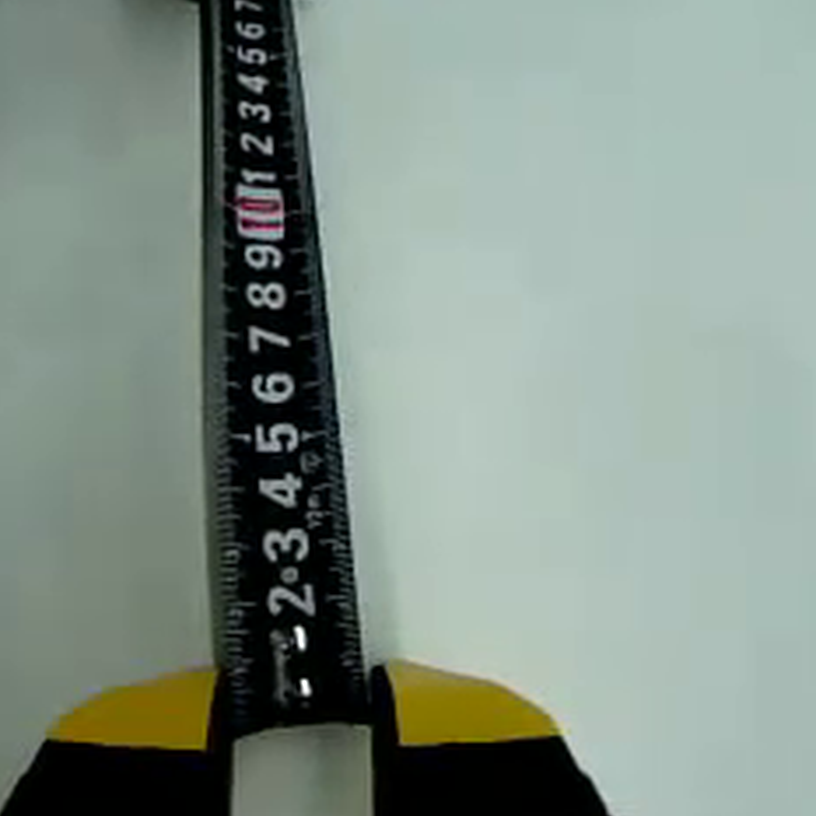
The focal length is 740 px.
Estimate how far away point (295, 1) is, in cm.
20.4
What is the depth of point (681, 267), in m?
0.167
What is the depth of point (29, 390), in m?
0.150
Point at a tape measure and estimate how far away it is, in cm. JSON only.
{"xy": [292, 663], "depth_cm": 11.0}
